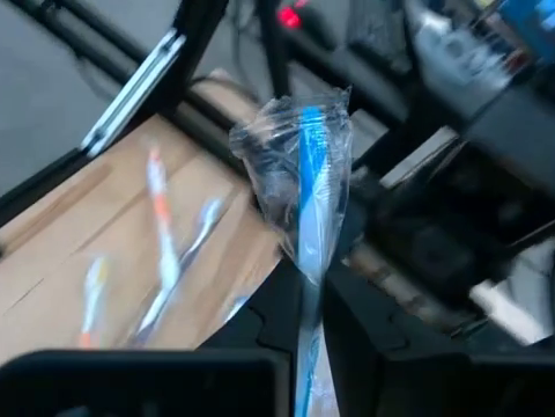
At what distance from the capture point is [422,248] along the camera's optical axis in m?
0.178

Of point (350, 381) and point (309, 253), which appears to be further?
point (309, 253)

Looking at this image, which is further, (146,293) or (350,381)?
(146,293)

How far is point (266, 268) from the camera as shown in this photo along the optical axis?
0.424 m

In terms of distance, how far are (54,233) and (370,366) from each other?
0.329 m

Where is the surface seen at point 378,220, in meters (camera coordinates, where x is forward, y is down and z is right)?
(0.183, 0.006, 0.049)

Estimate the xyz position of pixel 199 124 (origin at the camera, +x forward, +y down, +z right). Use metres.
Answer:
(0.484, -0.108, -0.101)

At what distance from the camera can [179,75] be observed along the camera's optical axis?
16.88 inches

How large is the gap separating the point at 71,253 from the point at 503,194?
0.318 m

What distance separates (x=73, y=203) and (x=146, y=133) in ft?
0.436

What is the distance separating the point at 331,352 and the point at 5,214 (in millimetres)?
324

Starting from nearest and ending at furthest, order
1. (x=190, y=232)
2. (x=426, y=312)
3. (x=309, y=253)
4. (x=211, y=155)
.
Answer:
(x=309, y=253) → (x=426, y=312) → (x=190, y=232) → (x=211, y=155)

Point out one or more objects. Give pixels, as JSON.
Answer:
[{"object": "clear wrapper", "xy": [308, 198]}]

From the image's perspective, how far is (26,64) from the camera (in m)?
1.388

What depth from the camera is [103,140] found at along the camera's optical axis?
1.275 feet

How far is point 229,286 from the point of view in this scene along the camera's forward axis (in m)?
0.383

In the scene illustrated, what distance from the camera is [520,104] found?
171mm

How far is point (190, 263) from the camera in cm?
37.3
